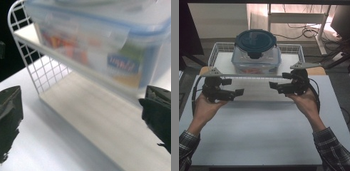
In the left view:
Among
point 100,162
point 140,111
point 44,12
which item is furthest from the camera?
point 140,111

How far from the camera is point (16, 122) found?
8.5cm

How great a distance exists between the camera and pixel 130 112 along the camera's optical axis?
36.5 cm

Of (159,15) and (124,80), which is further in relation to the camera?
(124,80)

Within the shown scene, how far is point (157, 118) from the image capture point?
0.293ft

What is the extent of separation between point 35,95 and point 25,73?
5.24 inches

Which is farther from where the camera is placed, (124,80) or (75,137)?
(75,137)

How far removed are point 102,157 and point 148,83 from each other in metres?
0.217

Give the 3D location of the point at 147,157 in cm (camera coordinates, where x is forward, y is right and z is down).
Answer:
(29.3, 11.2, 13.1)

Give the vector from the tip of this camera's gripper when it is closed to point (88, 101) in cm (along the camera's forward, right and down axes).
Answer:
(28.9, 1.0, 3.5)

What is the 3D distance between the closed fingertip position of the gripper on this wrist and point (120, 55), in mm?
54

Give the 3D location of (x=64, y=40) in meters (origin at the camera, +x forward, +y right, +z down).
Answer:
(0.190, -0.026, -0.055)

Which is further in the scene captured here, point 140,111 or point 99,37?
point 140,111

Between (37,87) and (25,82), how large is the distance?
0.066 m

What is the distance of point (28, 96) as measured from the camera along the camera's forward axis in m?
0.450

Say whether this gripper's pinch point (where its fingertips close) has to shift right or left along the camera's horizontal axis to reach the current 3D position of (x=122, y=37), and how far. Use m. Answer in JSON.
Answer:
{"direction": "right", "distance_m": 0.031}

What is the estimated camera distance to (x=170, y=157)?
11.41 inches

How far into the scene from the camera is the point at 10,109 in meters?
0.076

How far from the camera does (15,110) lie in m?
0.082

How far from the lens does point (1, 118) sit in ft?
0.225

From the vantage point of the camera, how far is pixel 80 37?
16.2cm

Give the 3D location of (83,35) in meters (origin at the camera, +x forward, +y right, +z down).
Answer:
(0.156, -0.002, -0.050)

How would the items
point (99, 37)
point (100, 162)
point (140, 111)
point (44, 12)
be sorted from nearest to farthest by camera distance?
point (99, 37), point (44, 12), point (100, 162), point (140, 111)

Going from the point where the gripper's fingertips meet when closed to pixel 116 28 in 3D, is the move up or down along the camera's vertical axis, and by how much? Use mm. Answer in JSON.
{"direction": "up", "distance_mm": 51}

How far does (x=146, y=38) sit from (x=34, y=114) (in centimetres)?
35.7

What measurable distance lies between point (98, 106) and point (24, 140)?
0.636ft

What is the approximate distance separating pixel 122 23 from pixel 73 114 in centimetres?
28.7
